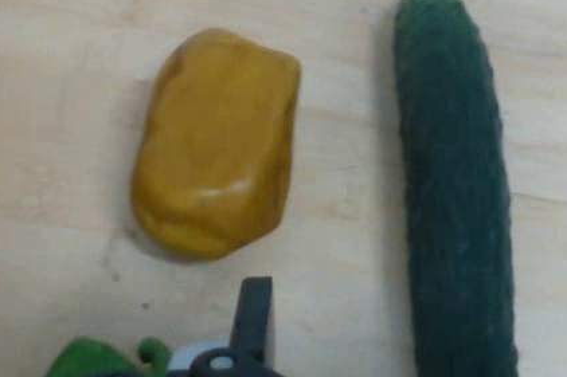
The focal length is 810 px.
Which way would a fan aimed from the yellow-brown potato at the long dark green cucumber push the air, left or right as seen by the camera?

Right

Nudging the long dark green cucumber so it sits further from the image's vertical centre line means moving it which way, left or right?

Right

